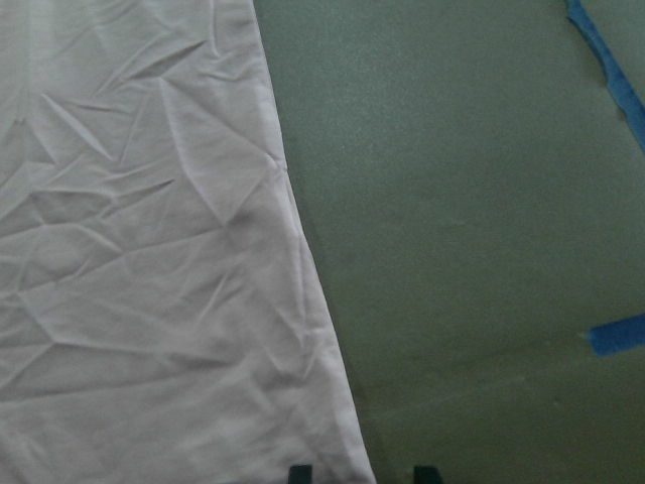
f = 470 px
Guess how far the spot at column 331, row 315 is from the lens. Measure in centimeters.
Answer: Estimated at 17.3cm.
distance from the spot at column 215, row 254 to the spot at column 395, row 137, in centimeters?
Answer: Approximately 9.0cm.
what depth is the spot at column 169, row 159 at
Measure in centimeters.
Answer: About 20.1cm from the camera.
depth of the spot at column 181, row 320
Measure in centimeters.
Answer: Maybe 17.5cm.
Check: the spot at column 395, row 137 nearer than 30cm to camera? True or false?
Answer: true
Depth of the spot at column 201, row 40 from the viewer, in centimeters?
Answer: Around 22.5cm.
